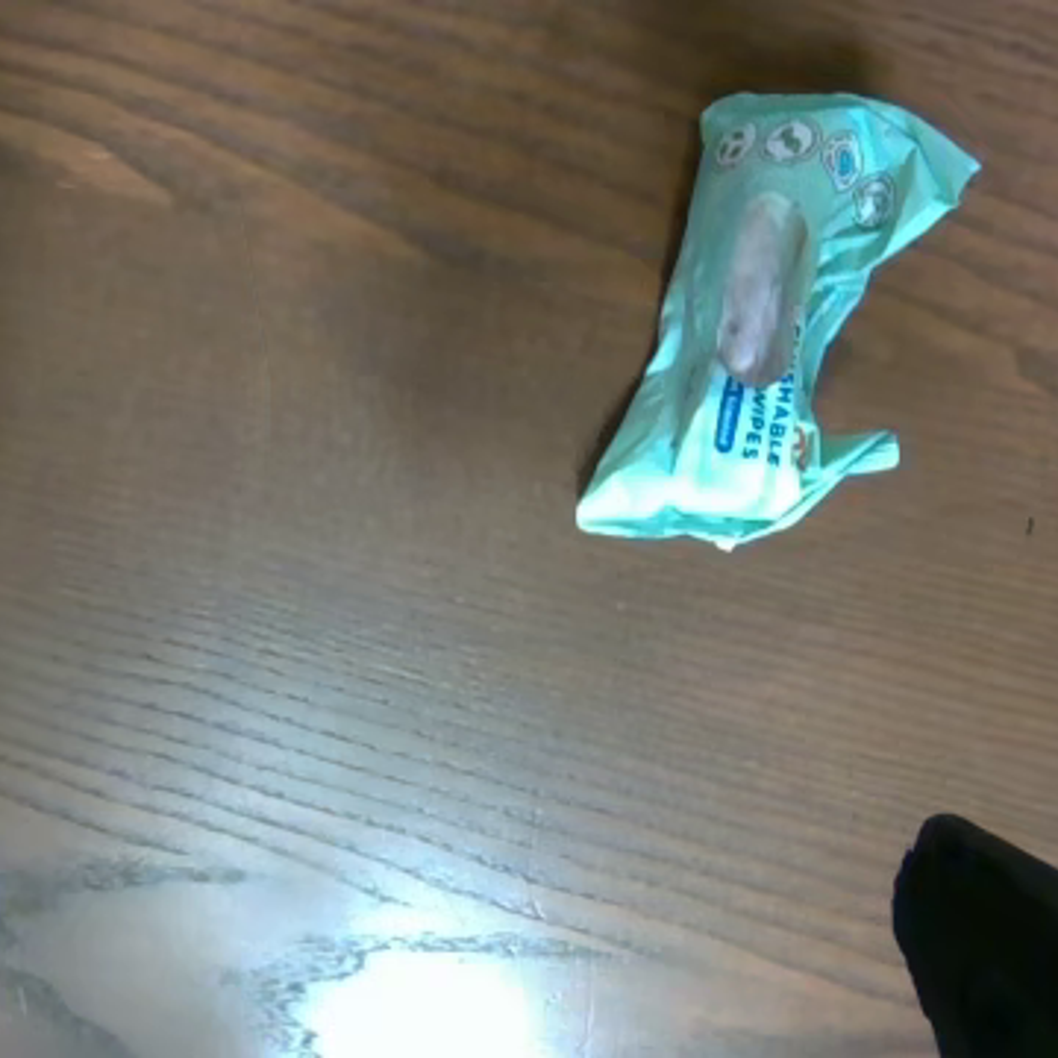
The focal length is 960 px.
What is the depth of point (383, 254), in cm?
26.7
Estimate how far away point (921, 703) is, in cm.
27.1
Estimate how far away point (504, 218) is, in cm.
26.6
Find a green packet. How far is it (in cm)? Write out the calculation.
Location: (830, 174)
Endpoints: (718, 545), (862, 97)
Apparent size = √((862 - 718)² + (545 - 97)²) = 471 px
True size ≈ 11.1 cm
Distance from the camera = focal length · true size / apparent size = 960 · 11.1 / 471 = 22.6 cm
